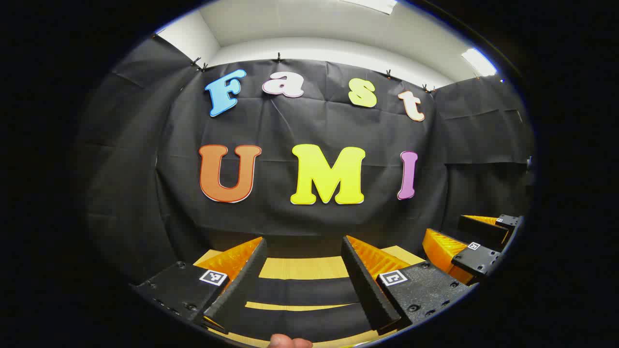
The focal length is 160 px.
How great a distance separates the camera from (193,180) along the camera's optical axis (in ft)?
2.02

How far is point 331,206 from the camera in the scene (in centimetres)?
68.5

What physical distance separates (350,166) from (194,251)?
3.336ft

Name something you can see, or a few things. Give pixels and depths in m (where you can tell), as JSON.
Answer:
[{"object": "dark band", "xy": [304, 292]}, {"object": "wooden table", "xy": [309, 268], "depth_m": 0.554}, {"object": "black cloth wall", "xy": [314, 217], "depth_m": 0.678}]

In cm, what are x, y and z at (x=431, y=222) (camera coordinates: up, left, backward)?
(-32.6, -80.0, -73.0)

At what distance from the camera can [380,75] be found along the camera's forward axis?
74.1 centimetres

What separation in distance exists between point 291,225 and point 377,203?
436 mm

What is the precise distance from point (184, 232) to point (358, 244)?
36.00 inches

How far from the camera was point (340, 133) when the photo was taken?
0.70 meters

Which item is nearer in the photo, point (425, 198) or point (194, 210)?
point (194, 210)

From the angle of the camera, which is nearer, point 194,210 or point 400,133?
point 194,210

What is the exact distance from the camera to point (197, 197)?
614 mm

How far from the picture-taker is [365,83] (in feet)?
2.37

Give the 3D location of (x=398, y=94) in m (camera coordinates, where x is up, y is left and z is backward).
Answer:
(0.622, -0.591, -0.744)

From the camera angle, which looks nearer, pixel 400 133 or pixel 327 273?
pixel 327 273

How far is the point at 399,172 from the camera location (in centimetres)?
72.2

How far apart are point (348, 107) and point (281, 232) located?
773 mm

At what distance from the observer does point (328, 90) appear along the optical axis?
70.1cm
